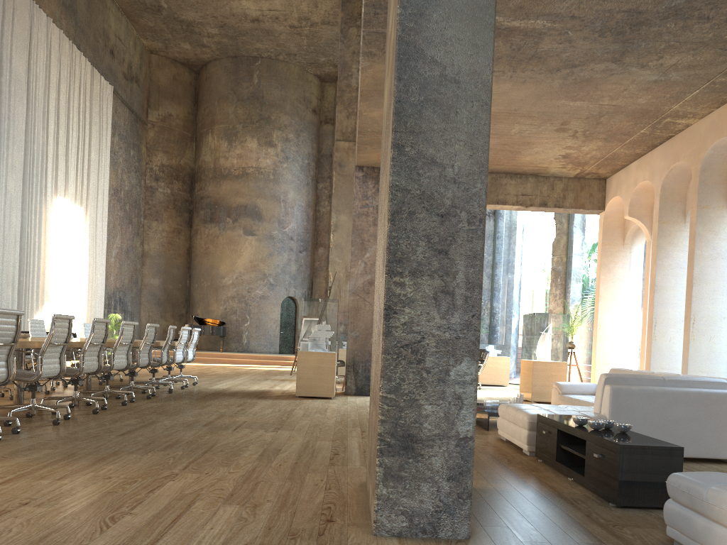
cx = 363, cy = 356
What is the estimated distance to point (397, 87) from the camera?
281 cm

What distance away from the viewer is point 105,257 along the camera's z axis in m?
19.9

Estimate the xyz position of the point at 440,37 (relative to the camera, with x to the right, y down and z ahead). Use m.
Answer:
(0.35, -1.44, 2.81)

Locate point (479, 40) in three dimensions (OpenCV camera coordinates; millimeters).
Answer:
(523, -1429, 2814)

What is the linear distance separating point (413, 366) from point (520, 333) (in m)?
29.5

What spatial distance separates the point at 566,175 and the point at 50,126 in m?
12.9

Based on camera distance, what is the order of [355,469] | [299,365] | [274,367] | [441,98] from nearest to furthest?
1. [441,98]
2. [355,469]
3. [299,365]
4. [274,367]

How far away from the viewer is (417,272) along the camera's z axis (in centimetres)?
283

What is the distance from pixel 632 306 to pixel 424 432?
1105 inches

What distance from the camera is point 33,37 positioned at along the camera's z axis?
48.7 feet

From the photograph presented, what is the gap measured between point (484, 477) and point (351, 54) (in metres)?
16.1

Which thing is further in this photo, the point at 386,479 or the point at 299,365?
the point at 299,365

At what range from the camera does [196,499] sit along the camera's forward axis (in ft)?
11.0

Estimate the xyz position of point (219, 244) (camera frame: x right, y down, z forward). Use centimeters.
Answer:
(-554, -431, 2393)

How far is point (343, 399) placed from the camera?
9.63 m

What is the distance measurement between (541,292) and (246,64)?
57.4 feet

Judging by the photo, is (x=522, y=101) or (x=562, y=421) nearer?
(x=562, y=421)

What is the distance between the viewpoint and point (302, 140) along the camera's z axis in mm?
24568

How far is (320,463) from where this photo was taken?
14.7 feet

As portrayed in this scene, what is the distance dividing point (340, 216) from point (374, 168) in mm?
7010

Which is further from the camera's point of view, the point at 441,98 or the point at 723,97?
the point at 723,97

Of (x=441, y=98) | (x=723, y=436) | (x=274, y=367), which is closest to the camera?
(x=441, y=98)

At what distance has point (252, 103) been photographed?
77.5ft
